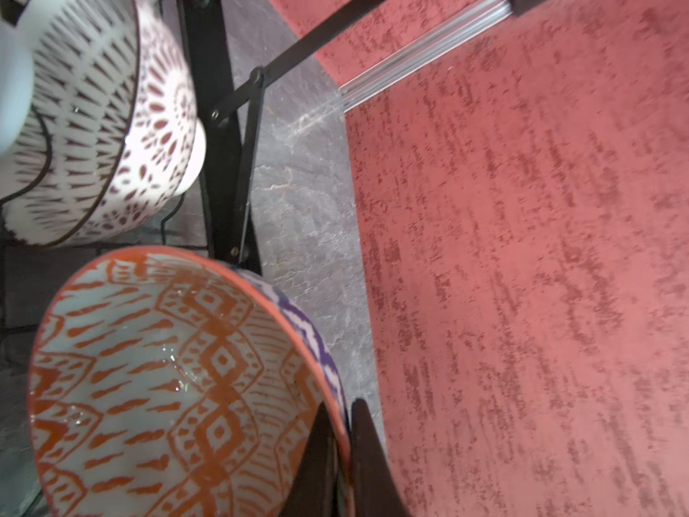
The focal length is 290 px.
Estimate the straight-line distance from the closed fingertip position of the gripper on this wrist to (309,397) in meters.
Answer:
0.026

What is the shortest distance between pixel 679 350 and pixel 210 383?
1.599 ft

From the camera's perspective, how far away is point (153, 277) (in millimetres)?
101

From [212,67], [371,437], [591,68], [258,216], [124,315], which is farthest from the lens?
[591,68]

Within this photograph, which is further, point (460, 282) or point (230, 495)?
point (460, 282)

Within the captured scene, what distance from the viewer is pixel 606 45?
1.351ft

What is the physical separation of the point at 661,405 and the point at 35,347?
0.538 metres

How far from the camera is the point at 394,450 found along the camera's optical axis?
1.587 feet

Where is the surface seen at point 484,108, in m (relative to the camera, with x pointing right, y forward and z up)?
(0.233, 0.487, 0.236)

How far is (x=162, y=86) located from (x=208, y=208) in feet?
0.384

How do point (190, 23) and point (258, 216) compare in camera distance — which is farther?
point (258, 216)

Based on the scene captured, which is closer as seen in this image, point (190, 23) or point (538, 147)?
point (190, 23)

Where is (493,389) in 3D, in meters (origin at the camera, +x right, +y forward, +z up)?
(0.212, 0.426, -0.175)

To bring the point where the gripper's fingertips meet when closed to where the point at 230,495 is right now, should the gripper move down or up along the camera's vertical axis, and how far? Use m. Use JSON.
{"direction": "down", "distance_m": 0.045}

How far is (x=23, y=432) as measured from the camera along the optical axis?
0.397ft

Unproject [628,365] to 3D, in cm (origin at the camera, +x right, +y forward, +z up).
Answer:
(33.8, 35.8, -12.0)

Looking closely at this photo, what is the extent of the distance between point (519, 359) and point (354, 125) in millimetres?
505

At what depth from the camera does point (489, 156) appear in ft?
1.549

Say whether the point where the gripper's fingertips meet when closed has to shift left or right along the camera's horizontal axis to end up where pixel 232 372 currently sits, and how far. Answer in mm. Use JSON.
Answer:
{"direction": "left", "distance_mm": 48}

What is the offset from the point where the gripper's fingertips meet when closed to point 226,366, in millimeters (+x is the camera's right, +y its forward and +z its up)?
(-51, 37, 2)

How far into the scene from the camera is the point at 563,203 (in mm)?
413

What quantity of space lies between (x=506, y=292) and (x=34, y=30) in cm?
51.0

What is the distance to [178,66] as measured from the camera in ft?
0.373

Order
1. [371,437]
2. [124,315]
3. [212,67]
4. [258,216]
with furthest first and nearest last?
[258,216], [212,67], [124,315], [371,437]

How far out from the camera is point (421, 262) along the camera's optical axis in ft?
1.656

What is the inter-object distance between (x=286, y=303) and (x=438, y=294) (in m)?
0.436

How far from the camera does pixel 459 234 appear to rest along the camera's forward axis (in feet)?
1.571
